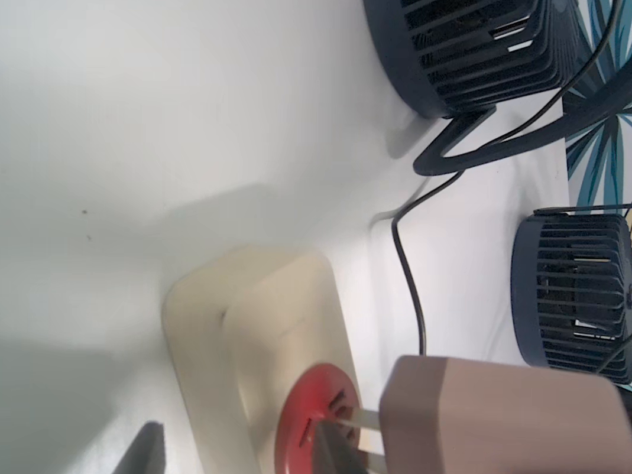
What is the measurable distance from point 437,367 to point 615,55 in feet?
2.038

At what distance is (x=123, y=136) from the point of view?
0.319 ft

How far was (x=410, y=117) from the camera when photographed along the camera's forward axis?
0.234m

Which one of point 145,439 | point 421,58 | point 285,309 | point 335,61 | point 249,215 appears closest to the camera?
point 145,439

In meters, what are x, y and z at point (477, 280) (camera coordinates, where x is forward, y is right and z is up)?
(0.309, 0.108, -0.027)

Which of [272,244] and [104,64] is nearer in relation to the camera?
[104,64]

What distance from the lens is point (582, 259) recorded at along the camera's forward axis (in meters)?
0.360

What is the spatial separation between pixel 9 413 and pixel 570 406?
11.8 cm

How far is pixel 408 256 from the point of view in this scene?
0.743 feet

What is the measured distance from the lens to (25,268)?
0.079 m

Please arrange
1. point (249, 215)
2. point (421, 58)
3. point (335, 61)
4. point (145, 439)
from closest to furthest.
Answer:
point (145, 439)
point (249, 215)
point (335, 61)
point (421, 58)

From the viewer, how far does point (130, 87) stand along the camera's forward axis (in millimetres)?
98

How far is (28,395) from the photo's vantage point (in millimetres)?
81

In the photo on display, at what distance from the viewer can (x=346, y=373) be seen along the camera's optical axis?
0.130 m

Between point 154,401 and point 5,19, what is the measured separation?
0.319ft

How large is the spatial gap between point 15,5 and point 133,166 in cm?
4.4

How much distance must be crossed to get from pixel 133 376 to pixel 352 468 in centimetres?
5.9

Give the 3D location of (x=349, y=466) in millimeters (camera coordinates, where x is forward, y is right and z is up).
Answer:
(83, 5, -41)

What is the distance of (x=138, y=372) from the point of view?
4.04 inches

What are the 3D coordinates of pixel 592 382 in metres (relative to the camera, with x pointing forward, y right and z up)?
(0.099, 0.056, -0.028)

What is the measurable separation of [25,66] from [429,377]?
11.8 cm

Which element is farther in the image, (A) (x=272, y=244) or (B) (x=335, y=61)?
(B) (x=335, y=61)

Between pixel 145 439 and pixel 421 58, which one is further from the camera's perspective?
pixel 421 58
